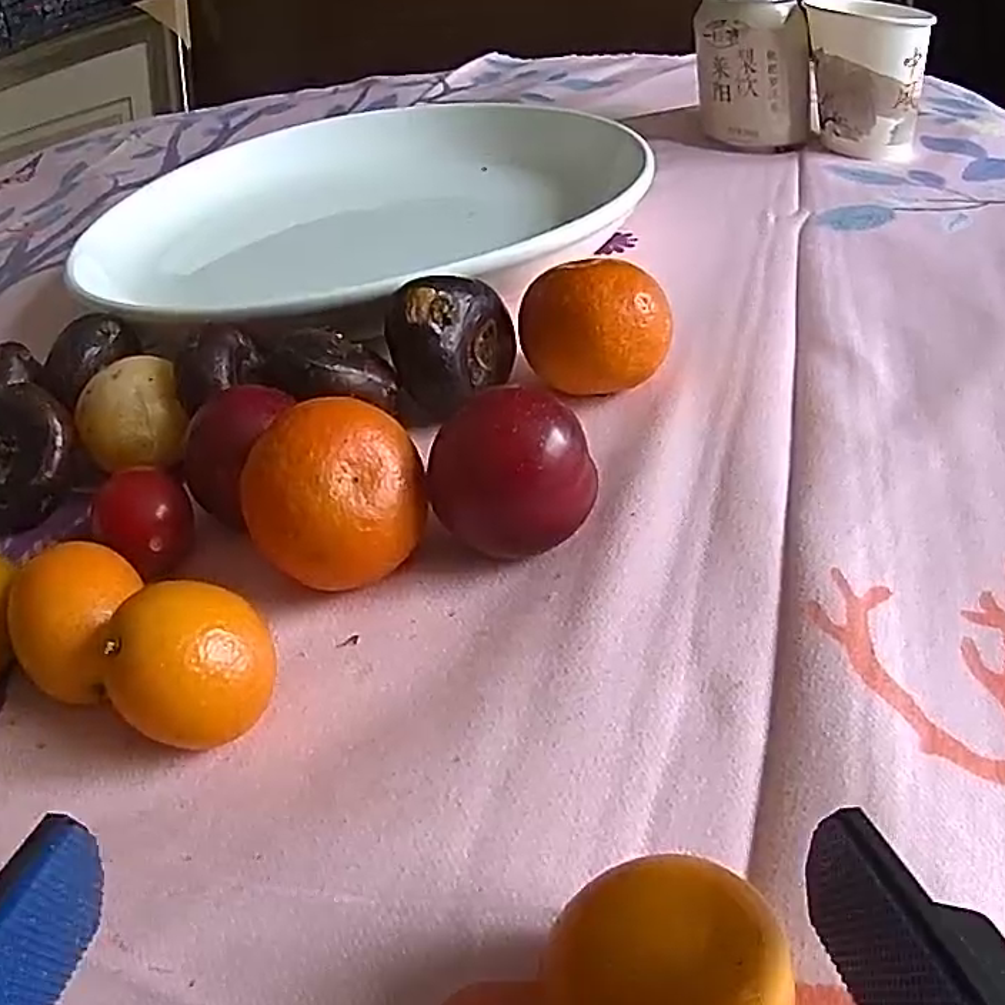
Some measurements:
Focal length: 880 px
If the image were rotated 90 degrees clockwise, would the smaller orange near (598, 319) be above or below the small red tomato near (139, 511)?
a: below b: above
a
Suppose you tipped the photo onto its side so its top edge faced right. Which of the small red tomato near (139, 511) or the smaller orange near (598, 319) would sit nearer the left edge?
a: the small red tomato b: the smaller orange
a
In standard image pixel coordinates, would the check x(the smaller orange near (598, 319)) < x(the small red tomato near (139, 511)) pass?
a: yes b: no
b
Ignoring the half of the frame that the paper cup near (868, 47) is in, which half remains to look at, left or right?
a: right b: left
b
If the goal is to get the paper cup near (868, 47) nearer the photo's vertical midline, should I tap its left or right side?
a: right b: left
a
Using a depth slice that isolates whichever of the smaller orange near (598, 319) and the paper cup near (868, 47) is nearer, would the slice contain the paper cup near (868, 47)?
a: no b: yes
a
